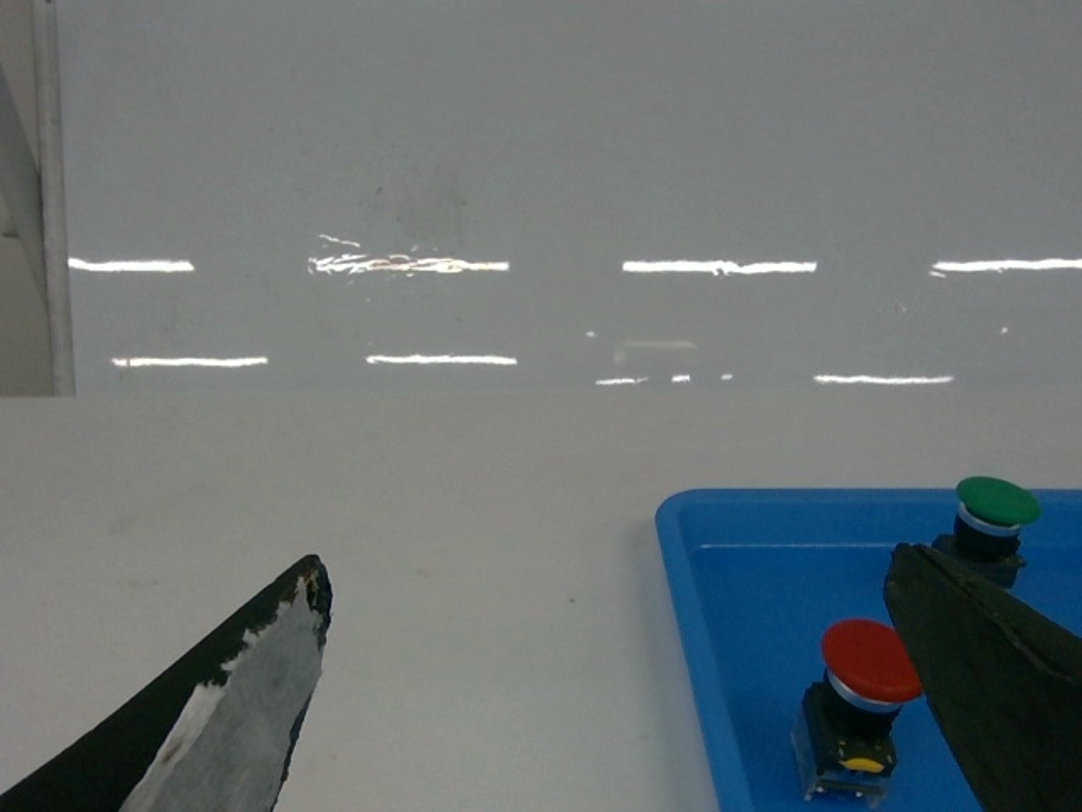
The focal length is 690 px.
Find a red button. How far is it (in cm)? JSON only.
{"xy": [866, 655], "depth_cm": 26.1}
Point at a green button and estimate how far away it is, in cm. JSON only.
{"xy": [993, 499], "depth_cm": 35.1}
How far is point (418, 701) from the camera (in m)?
0.338
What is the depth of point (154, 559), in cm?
42.6
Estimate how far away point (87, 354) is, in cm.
61.9
